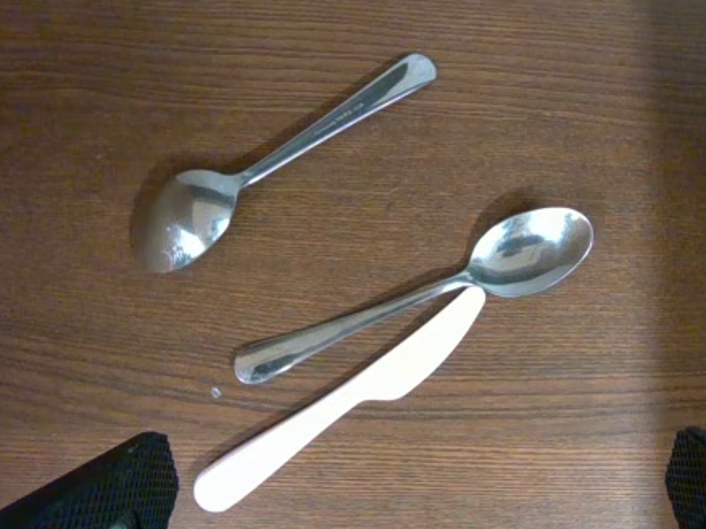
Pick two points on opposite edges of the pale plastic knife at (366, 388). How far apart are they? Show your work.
Physical span ~ 17.2 cm
Edge pixels: (198, 504), (479, 312)
Span in the image = sqrt((479 - 198)**2 + (504 - 312)**2) = 340 px
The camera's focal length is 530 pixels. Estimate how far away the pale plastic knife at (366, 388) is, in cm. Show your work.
Distance = focal length * physical span / span in the image = 530 * 17.2 / 340 = 26.8 cm
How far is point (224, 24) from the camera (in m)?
0.289
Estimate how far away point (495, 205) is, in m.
0.284
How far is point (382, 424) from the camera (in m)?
0.270
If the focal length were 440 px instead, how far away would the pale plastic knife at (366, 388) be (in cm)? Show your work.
Distance = focal length * physical span / span in the image = 440 * 17.2 / 340 = 22.3 cm
